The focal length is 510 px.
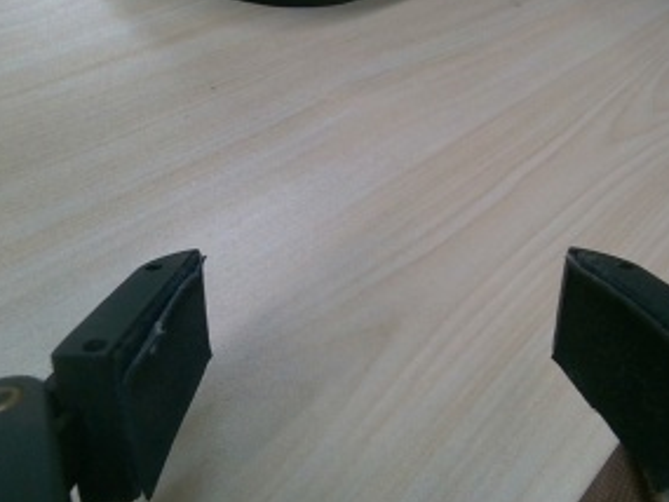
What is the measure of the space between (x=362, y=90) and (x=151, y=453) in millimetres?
151

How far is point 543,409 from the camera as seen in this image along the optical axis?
153 millimetres

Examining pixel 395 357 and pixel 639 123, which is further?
pixel 639 123

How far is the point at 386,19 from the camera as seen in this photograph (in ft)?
0.689

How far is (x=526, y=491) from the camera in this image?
140 millimetres

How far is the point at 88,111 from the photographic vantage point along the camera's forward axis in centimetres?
15.3

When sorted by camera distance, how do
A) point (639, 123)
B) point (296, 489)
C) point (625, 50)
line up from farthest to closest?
point (625, 50)
point (639, 123)
point (296, 489)

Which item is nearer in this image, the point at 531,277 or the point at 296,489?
the point at 296,489

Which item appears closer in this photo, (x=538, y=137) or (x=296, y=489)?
(x=296, y=489)

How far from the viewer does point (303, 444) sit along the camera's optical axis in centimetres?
13.0

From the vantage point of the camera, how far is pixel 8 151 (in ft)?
0.462

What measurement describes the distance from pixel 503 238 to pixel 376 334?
0.062 metres

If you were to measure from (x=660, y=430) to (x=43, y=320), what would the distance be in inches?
5.11

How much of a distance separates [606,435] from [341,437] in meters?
0.085

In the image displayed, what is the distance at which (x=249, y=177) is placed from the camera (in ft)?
0.522

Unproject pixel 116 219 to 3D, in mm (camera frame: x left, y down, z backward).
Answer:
(61, -9, -141)

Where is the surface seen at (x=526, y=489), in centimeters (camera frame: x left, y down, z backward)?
(-5.3, 6.6, -14.1)

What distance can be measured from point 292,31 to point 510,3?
117 millimetres

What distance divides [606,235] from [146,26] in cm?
18.2

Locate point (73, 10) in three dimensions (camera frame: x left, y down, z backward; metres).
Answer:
(0.086, -0.080, -0.167)

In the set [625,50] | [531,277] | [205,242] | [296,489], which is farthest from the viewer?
[625,50]

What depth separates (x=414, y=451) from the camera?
0.449ft

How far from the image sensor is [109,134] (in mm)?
152
